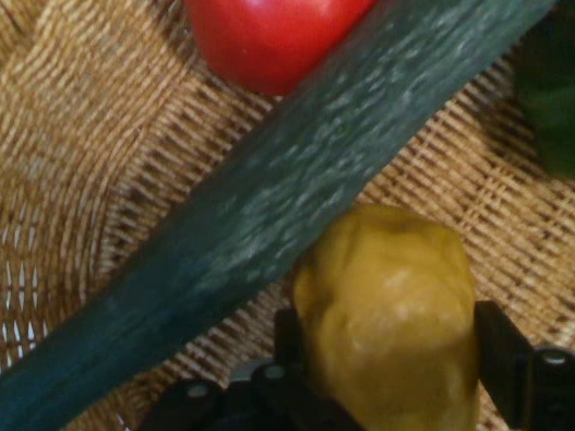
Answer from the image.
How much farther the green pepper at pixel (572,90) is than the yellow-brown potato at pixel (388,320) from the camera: 5.3 centimetres.
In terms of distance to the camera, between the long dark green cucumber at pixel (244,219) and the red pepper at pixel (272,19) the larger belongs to the red pepper.
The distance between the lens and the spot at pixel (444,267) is 17.5 centimetres.
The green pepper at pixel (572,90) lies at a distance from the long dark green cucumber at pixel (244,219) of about 11.8 centimetres.
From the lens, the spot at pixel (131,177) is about 24.3 centimetres away.
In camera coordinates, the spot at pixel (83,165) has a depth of 23.5 centimetres.
